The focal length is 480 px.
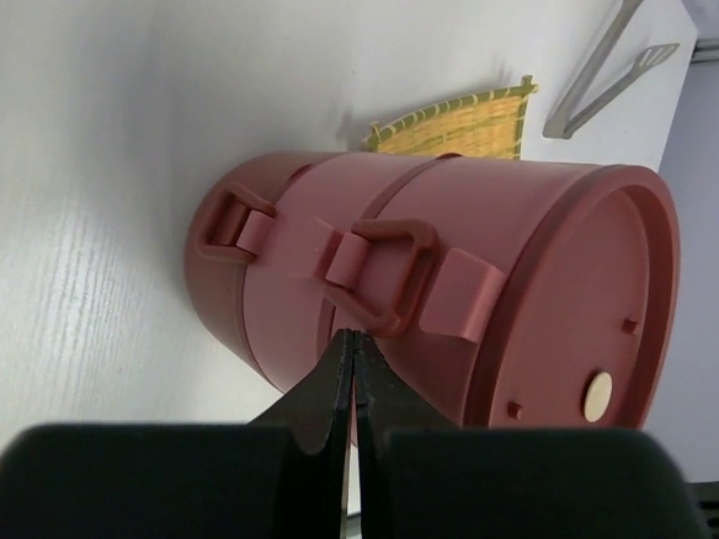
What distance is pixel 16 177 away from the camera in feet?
0.786

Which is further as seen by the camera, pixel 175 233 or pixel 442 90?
pixel 442 90

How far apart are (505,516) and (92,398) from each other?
0.313 meters

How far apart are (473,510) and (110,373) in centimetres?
30.7

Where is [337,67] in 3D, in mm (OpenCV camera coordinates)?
(-15, -145, 345)

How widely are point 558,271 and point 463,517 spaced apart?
13.1cm

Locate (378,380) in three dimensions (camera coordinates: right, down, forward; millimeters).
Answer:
(4, 23, 98)

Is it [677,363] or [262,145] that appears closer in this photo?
[262,145]

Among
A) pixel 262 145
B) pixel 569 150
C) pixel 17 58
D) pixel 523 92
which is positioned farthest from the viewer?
pixel 569 150

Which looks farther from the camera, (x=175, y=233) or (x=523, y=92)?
(x=523, y=92)

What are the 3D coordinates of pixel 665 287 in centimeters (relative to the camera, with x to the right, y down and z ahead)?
(12.8, 0.7, 19.8)

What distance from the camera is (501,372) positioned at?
0.429 ft

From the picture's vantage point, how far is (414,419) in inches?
3.14

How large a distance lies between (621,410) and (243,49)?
288 mm

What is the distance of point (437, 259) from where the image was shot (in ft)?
0.496

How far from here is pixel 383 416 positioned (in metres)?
0.079

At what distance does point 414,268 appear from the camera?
0.153 m

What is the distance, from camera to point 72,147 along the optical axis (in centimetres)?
25.2

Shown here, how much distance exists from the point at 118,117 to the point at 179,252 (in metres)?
0.084

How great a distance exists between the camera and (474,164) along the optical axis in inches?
7.07

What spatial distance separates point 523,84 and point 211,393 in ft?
1.268

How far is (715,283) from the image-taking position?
0.763 m

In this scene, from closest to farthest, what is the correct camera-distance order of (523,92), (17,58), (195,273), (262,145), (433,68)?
(17,58), (195,273), (262,145), (433,68), (523,92)
